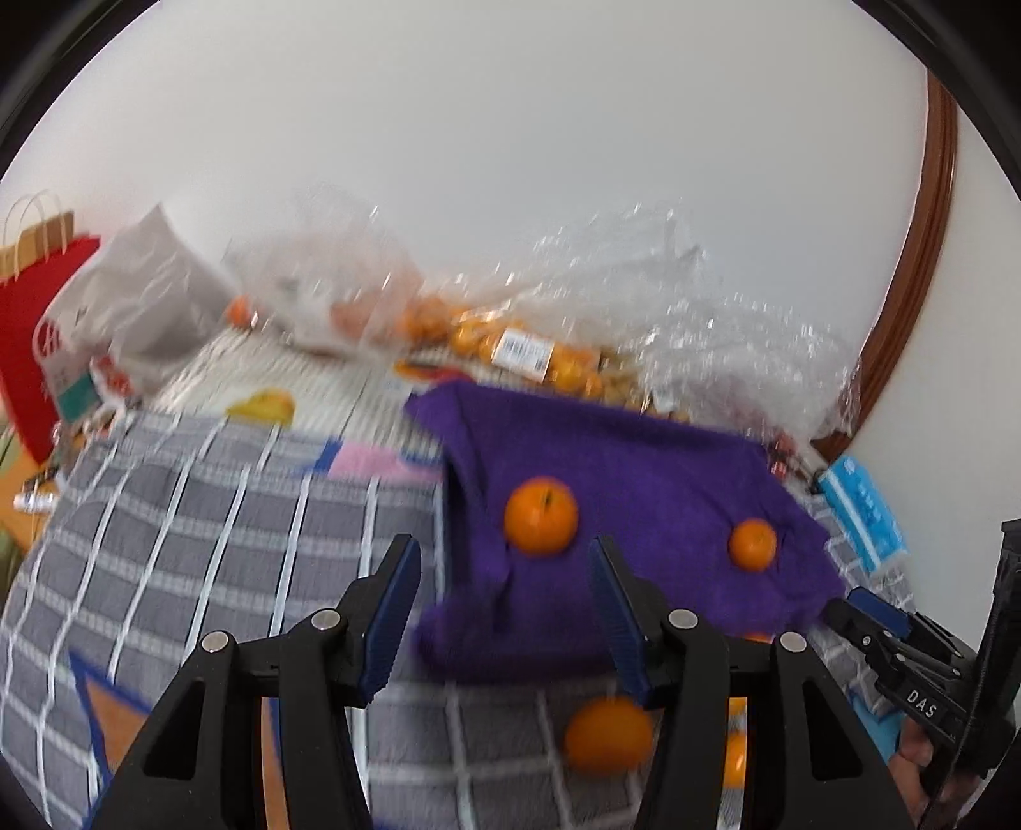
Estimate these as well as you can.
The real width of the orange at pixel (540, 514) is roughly 4.1 cm.
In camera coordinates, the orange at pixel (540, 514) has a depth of 20.9 cm.
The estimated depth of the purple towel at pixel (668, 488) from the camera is 31.5 cm.
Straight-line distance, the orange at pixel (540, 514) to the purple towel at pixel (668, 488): 16.1 cm.
